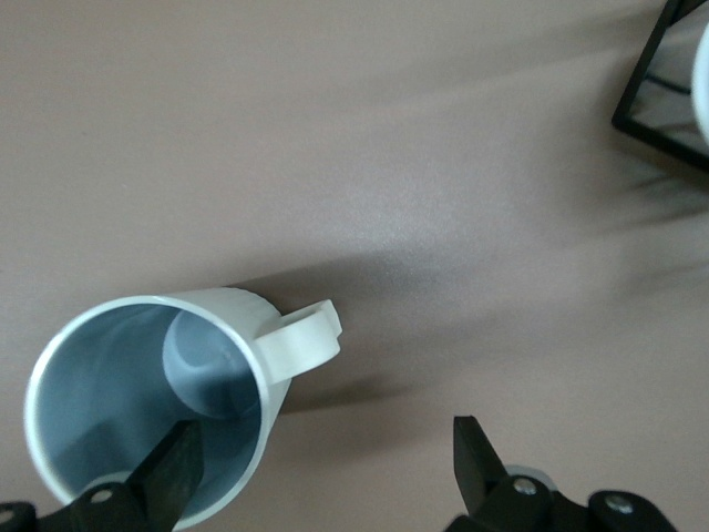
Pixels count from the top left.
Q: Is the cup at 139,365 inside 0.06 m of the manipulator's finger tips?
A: No
